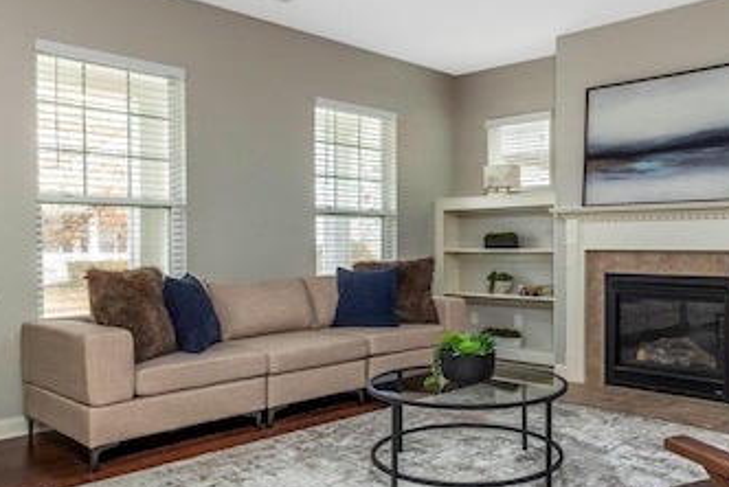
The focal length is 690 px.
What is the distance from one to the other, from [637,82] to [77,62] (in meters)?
3.72

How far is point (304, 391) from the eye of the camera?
426cm

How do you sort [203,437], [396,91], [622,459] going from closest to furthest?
[622,459], [203,437], [396,91]

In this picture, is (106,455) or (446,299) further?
(446,299)

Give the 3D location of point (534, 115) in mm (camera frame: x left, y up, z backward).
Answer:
(-1543, 1155, -6077)

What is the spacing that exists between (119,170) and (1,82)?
81cm

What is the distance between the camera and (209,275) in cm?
497

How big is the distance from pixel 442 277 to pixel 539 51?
87.5 inches

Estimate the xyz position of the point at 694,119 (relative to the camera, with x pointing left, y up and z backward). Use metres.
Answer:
(-2.27, 0.85, -4.51)

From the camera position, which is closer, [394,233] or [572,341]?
[572,341]

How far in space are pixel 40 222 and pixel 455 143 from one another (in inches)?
150

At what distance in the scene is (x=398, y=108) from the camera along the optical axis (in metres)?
6.21

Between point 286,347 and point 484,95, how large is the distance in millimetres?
3446

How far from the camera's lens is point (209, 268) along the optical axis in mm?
4973

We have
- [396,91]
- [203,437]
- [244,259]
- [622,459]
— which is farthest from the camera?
[396,91]

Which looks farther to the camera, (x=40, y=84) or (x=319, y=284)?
(x=319, y=284)

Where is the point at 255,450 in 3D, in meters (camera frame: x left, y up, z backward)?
(0.54, -1.06, -3.61)

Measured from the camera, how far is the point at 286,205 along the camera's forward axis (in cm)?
540

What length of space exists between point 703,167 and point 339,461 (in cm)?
310

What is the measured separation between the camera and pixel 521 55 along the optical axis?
6.00 meters

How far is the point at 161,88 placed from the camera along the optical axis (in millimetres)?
4799

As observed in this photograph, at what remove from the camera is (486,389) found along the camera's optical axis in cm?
316

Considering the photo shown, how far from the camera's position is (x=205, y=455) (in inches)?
141
